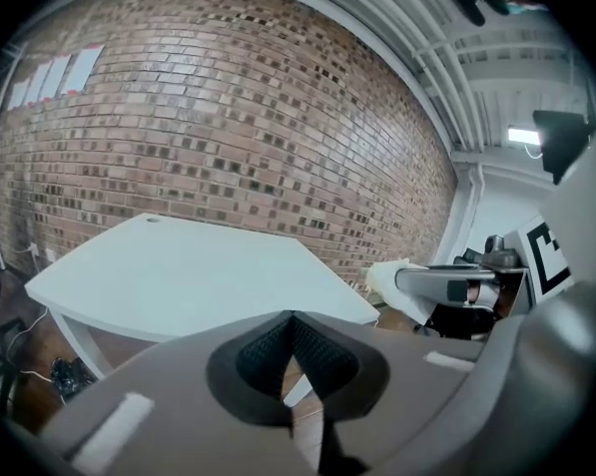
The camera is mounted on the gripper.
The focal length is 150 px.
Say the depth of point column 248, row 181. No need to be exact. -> 27 inches.
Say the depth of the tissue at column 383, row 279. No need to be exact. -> 6 inches.
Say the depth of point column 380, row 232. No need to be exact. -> 48 inches.
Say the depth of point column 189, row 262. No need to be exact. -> 13 inches.
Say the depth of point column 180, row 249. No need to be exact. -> 14 inches.
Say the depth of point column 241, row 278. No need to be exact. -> 14 inches.
